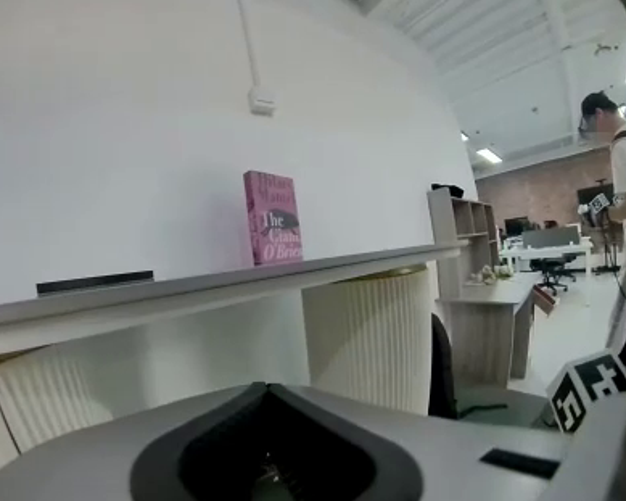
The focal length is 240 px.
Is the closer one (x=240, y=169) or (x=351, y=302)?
(x=351, y=302)

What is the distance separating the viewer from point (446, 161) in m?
1.680

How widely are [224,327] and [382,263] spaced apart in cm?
54.2

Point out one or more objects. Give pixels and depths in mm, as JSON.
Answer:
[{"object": "pink book", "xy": [272, 215], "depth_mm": 631}]

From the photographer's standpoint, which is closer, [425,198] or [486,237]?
[425,198]

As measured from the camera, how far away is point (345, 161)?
1.024m

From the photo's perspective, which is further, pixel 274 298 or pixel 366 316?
pixel 274 298

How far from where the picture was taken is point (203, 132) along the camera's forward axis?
0.680 m

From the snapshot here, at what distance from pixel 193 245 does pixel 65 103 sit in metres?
0.605

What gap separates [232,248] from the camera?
2.275 ft

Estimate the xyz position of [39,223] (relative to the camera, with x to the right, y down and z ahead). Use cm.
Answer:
(-68.1, -8.5, 38.1)

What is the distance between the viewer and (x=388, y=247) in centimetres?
112.1

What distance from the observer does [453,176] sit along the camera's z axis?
1711mm

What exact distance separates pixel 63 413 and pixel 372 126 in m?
1.646

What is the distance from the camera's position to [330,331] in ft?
1.483

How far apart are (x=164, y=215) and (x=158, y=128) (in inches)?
10.99

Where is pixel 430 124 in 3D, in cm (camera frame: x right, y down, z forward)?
(86.2, -89.4, 162.9)

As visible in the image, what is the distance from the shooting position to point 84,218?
457 mm
